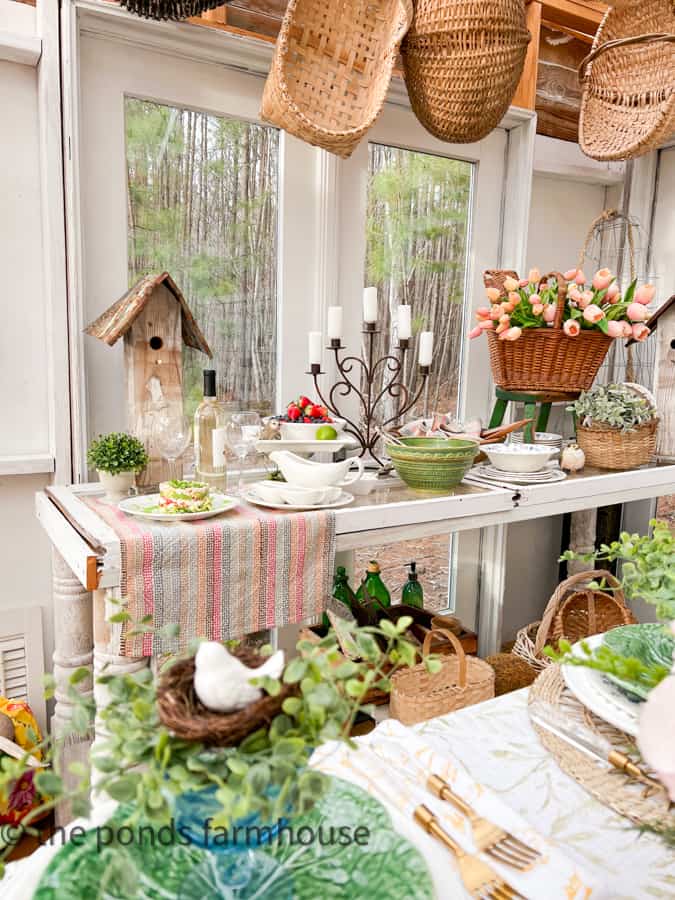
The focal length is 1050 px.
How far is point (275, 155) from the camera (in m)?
2.770
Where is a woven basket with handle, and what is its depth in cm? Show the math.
Position in the image: (545, 351)
Edges: (488, 331), (597, 370)
Size in the image = sqrt((597 - 488)^2 + (370 - 331)^2) = 116 px
Actual size ≈ 30.9 cm
Distance = focal length * actual size / size in the image = 1050 * 30.9 / 116 = 279.7 cm
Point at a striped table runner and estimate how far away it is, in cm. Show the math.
Position in the image: (219, 573)
Edges: (121, 585), (333, 561)
Size in the image = sqrt((333 - 121)^2 + (585 - 561)^2) = 213 px
Actual size ≈ 43.6 cm
Distance = focal length * actual size / size in the image = 1050 * 43.6 / 213 = 214.9 cm
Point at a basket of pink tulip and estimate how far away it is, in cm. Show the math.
Position in the image: (557, 327)
Edges: (471, 337), (647, 309)
Size in the image = sqrt((647 - 471)^2 + (337 - 309)^2) = 178 px
Actual size ≈ 47.2 cm
Distance = focal length * actual size / size in the image = 1050 * 47.2 / 178 = 278.4 cm
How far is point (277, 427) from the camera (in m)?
2.575
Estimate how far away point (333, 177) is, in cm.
280.8
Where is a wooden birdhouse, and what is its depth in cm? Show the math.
Position in the image: (151, 356)
Edges: (151, 276), (153, 482)
Size in the image = sqrt((153 - 151)^2 + (482 - 276)^2) = 206 px
Actual size ≈ 47.8 cm
Distance = focal length * actual size / size in the image = 1050 * 47.8 / 206 = 243.6 cm
